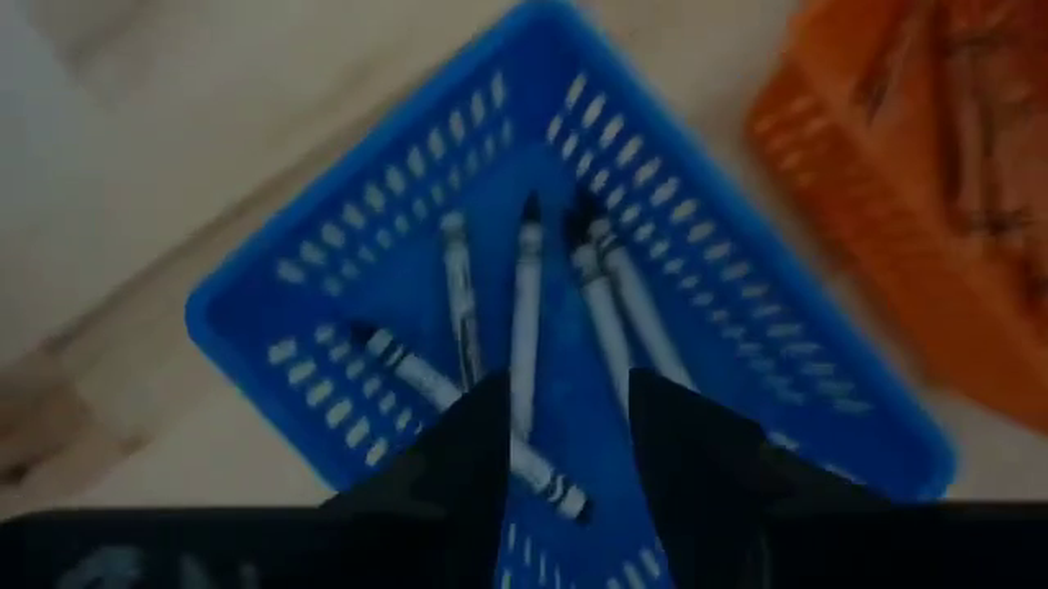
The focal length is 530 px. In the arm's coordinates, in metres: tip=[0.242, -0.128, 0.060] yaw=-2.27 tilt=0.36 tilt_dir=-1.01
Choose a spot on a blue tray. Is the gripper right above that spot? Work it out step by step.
Blue tray: pixel (536, 116)
Spot straight below the gripper: (538, 357)
Error right in the picture: about -0.002 m
Error up in the picture: about 0.074 m
Picture right, in the arm's axes = (cos(yaw), sin(yaw)) = (cos(-2.27), sin(-2.27)) = (-0.644, -0.765)
Picture up, in the arm's axes = (-sin(yaw), cos(yaw)) = (0.765, -0.644)
Move = error right * picture right + error up * picture up = -0.002 * (-0.644, -0.765) + 0.074 * (0.765, -0.644) = (0.058, -0.046) m
Target = tip + move = (0.242, -0.128) + (0.058, -0.046) = (0.300, -0.174) m
Length of the move = sqrt(0.058^2 + (-0.046)^2) = 0.074 m
Lined up (within 0.02 m)? 0.074 >= 0.02, so no
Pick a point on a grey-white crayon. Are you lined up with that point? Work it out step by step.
Grey-white crayon: pixel (559, 491)
Spot straight below the gripper: (538, 357)
Error right in the picture: about 0.006 m
Error up in the picture: about -0.043 m
Picture right, in the arm's axes = (cos(yaw), sin(yaw)) = (cos(-2.27), sin(-2.27)) = (-0.644, -0.765)
Picture up, in the arm's axes = (-sin(yaw), cos(yaw)) = (0.765, -0.644)
Move = error right * picture right + error up * picture up = 0.006 * (-0.644, -0.765) + (-0.043) * (0.765, -0.644) = (-0.037, 0.023) m
Target = tip + move = (0.242, -0.128) + (-0.037, 0.023) = (0.205, -0.105) m
Length of the move = sqrt((-0.037)^2 + 0.023^2) = 0.044 m
Lined up (within 0.02 m)? 0.044 >= 0.02, so no
